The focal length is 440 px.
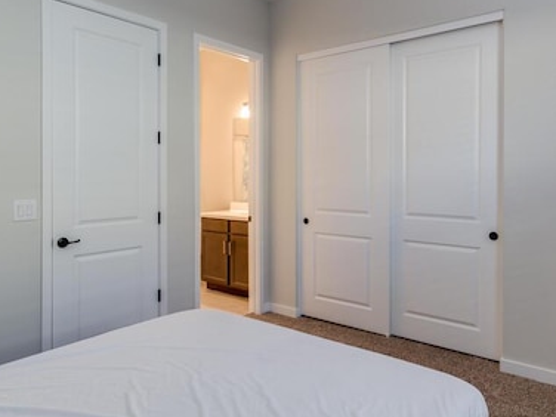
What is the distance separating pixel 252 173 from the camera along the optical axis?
3.92 meters

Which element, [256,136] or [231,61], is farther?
[231,61]

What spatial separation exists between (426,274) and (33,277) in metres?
2.54

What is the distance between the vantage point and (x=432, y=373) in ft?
4.85

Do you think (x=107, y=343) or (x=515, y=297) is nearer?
(x=107, y=343)

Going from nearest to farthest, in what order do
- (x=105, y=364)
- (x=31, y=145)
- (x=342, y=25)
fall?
1. (x=105, y=364)
2. (x=31, y=145)
3. (x=342, y=25)

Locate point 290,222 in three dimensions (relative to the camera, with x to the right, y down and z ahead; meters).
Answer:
(0.12, 0.12, 3.93)

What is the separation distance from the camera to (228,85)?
5369 millimetres

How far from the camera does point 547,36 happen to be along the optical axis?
2.53 m

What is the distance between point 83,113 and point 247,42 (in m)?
1.62

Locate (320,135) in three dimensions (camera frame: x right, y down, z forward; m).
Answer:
(0.36, -0.63, 3.70)

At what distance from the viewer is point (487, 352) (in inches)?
117

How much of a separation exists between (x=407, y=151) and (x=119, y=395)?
257 centimetres

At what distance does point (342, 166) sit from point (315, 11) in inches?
52.7

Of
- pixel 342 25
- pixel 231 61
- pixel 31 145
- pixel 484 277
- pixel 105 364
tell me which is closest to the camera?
pixel 105 364

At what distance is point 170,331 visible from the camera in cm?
182

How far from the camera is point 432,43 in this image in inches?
120

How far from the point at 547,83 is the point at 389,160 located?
114 cm

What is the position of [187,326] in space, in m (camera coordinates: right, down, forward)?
(-0.37, 0.48, 1.89)

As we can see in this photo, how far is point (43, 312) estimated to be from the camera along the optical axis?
2.57 metres

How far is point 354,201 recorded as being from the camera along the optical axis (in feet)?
11.6

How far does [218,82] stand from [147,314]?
3.25 metres

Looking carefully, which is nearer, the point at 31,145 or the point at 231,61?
the point at 31,145
